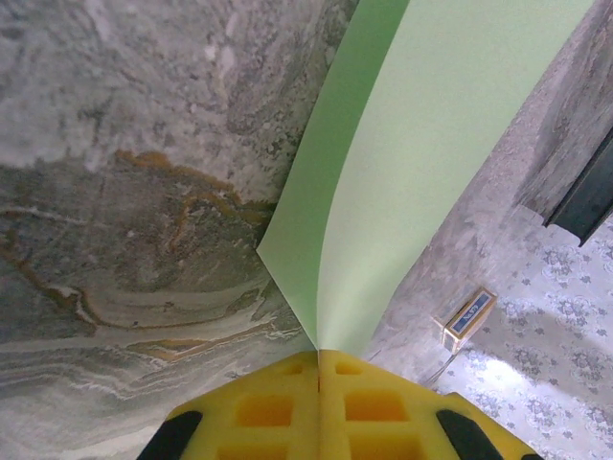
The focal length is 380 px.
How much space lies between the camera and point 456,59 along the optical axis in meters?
0.09

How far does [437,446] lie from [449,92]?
78 mm

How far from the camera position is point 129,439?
9.7 cm

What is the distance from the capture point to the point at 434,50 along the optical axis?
7.8 cm

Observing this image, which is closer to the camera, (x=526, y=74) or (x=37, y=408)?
(x=37, y=408)

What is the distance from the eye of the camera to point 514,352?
0.67 metres

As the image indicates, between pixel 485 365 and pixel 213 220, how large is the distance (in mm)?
757

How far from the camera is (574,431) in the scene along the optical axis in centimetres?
59.9

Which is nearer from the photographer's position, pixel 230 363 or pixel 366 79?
pixel 366 79

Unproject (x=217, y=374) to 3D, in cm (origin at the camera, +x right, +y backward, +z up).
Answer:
(-2.7, -10.9, -4.2)

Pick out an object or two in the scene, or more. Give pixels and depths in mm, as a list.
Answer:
- small box (467,316): 373 mm
- sheet (421,144): 96 mm

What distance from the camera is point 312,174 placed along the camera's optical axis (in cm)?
7.6

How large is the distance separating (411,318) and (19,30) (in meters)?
0.24

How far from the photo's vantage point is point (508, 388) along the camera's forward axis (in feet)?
2.18

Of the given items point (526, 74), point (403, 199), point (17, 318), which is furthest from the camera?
point (526, 74)

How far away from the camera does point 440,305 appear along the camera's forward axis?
28.8cm

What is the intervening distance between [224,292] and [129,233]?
0.105 ft

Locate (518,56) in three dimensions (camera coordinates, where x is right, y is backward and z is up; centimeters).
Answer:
(6.4, -11.4, 5.4)
